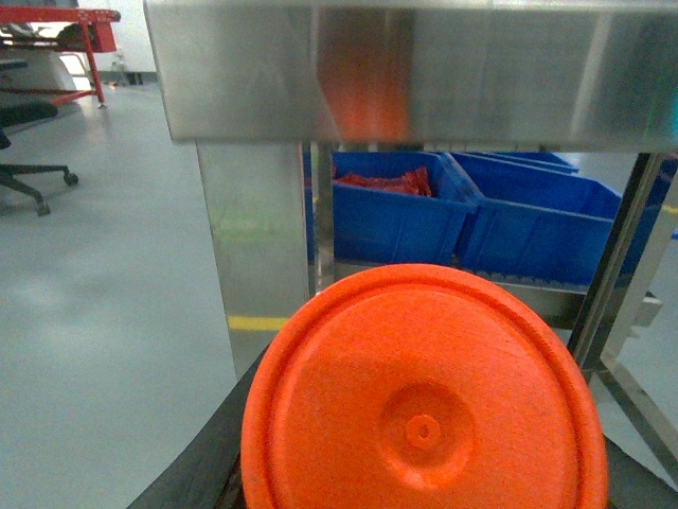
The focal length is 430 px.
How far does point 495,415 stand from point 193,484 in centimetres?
4.4

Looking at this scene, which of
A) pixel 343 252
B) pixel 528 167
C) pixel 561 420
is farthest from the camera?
pixel 528 167

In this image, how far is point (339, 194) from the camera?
33.17 inches

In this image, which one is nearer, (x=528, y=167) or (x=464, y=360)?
(x=464, y=360)

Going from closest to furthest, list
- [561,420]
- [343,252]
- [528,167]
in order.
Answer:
[561,420] < [343,252] < [528,167]

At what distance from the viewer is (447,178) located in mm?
1025

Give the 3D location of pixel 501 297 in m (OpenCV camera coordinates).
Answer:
(0.023, 0.005, 0.063)

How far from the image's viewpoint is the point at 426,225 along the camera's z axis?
887mm

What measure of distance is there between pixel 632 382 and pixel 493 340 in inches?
36.87

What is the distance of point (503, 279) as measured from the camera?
0.93 metres

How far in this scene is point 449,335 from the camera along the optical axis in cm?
6.2

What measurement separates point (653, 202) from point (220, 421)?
862 millimetres

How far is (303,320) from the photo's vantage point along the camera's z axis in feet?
0.21

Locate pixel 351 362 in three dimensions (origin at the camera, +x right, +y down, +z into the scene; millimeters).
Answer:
(1, 14, 62)

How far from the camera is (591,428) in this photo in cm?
6.0

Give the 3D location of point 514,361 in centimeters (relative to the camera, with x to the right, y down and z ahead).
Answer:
(2.4, 1.4, 6.2)

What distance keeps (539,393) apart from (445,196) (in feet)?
3.33

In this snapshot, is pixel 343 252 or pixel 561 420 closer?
pixel 561 420

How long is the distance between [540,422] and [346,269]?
814mm

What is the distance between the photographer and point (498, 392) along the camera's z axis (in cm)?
6.1

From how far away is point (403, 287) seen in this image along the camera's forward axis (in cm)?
6.5
